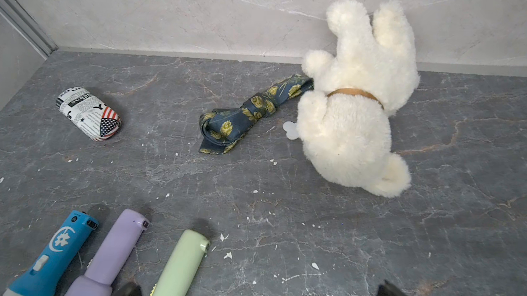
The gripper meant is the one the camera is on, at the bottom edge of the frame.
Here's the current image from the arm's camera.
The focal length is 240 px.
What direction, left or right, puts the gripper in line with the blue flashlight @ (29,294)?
left
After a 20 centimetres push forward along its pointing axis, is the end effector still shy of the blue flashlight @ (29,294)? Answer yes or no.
no
